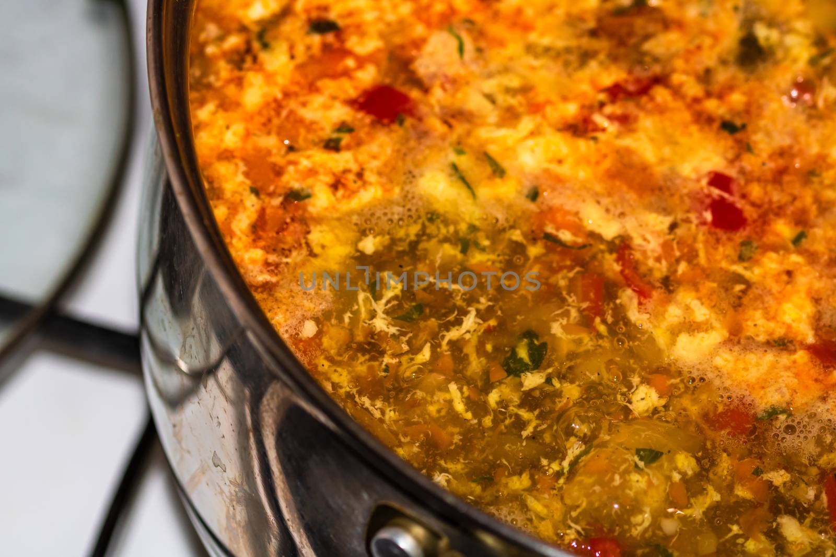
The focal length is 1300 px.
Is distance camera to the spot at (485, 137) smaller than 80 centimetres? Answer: Yes.
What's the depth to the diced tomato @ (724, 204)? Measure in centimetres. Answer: 32.3 centimetres.
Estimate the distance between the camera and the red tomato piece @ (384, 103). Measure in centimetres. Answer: 32.7 centimetres.
